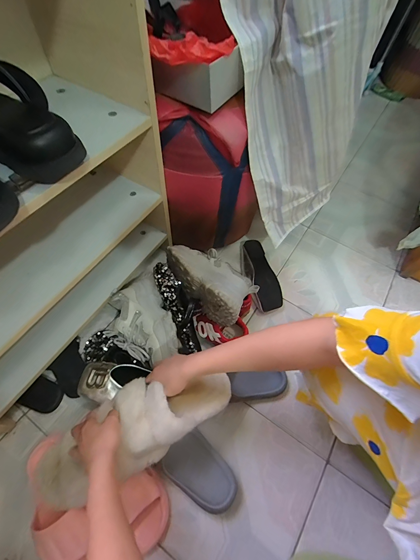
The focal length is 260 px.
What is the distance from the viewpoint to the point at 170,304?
0.604m

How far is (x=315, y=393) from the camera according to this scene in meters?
0.402

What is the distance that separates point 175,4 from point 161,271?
618 mm

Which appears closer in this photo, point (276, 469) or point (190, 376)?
point (190, 376)

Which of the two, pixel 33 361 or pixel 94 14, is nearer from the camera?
pixel 94 14

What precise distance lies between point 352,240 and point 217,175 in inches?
22.96

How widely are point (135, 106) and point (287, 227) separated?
1.507ft

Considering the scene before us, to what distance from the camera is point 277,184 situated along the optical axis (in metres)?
0.599

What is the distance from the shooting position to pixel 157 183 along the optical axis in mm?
612

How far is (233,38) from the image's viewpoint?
1.396ft

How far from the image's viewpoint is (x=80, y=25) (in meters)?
0.413

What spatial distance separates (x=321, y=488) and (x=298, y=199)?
2.135ft

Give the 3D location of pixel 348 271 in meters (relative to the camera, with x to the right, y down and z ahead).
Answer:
(0.441, -0.027, 0.836)

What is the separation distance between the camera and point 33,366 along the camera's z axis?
60.8cm

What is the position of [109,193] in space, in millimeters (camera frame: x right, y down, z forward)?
(-243, -209, 633)

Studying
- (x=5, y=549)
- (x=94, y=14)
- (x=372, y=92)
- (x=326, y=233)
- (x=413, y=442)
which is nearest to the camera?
(x=413, y=442)

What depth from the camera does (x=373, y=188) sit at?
1.069m

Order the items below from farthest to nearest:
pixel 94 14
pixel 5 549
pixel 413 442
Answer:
pixel 5 549 → pixel 94 14 → pixel 413 442

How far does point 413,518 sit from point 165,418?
1.170 feet

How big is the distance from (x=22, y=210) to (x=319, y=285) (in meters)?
0.748

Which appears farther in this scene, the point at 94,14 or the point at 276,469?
the point at 276,469

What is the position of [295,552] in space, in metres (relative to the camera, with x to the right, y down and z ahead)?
(0.165, 0.525, 0.507)

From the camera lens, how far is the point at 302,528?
0.525 meters
